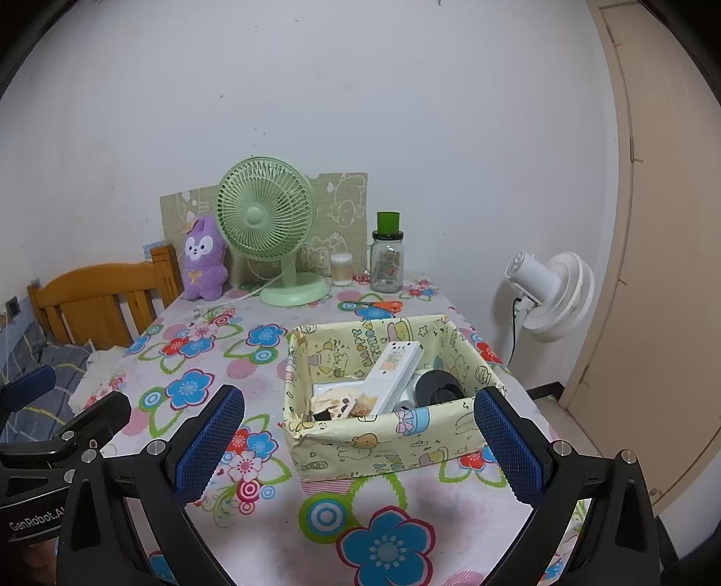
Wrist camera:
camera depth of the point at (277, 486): 230 mm
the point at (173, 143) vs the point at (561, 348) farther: the point at (561, 348)
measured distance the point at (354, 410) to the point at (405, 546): 150 mm
